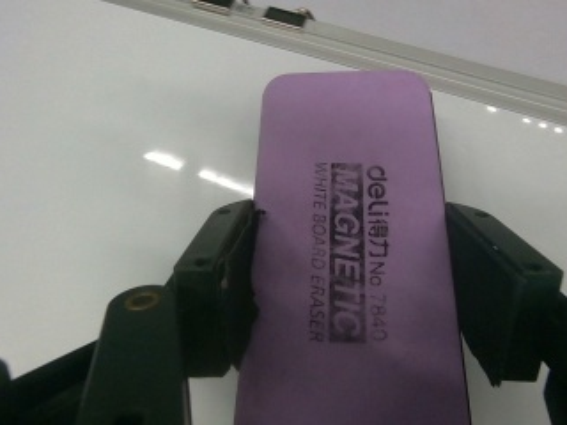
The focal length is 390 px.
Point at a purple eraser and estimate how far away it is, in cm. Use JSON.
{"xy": [353, 360], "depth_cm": 7.6}
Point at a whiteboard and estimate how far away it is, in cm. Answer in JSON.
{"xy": [82, 84], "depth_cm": 15.4}
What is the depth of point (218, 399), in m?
0.098
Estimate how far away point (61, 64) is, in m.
0.158
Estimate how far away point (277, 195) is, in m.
0.090
